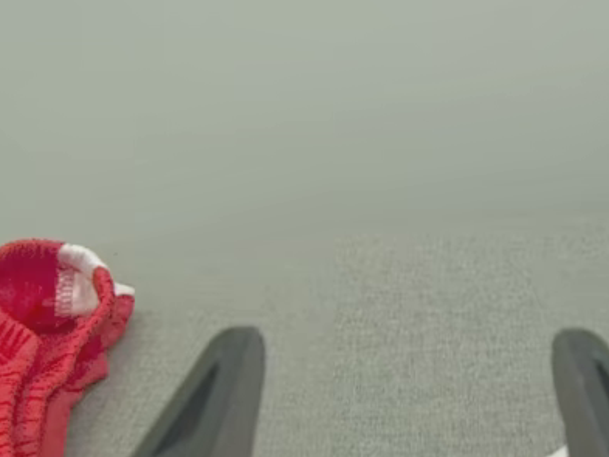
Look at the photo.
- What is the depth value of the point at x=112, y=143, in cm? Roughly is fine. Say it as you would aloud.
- Seventy-six centimetres
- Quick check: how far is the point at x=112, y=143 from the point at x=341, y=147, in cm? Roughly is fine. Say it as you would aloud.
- Twenty-two centimetres
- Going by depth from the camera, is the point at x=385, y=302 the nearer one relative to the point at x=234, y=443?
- No
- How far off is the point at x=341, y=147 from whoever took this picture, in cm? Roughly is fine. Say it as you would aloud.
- Seventy-one centimetres
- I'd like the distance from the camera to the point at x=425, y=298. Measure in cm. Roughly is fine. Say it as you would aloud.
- Thirty-four centimetres
